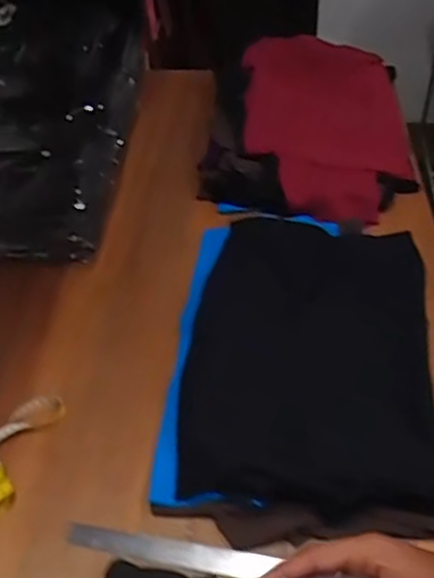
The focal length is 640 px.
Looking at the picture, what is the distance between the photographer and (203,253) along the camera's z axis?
1126 millimetres

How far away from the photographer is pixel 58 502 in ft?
2.609

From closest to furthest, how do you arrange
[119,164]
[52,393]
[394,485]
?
[394,485] → [52,393] → [119,164]

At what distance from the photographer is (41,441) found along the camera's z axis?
0.860 m

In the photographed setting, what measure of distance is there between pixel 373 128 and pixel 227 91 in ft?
1.034

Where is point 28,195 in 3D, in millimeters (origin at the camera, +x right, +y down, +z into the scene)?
(-292, -143, 1058)

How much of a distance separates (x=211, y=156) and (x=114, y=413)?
528 millimetres

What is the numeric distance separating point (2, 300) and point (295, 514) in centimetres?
56.3

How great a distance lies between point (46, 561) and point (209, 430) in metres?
0.242

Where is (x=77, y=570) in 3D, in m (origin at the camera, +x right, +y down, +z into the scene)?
(-0.160, 0.325, 0.727)

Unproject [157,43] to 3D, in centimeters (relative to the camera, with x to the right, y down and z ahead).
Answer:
(-13.3, -56.7, 157.0)

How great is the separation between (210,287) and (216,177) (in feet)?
0.908

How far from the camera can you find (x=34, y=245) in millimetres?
1076

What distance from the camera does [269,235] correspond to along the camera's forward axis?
1.086 m

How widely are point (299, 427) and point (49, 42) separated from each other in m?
0.969

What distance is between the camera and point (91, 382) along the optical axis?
3.055 feet

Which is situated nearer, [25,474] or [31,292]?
[25,474]

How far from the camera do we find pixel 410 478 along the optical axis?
2.478 ft

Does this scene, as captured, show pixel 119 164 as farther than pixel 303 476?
Yes

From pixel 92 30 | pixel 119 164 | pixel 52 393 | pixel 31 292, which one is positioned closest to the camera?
pixel 52 393

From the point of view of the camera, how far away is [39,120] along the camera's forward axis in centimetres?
121.2

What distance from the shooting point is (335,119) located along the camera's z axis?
1356 millimetres

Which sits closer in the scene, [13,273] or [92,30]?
[13,273]
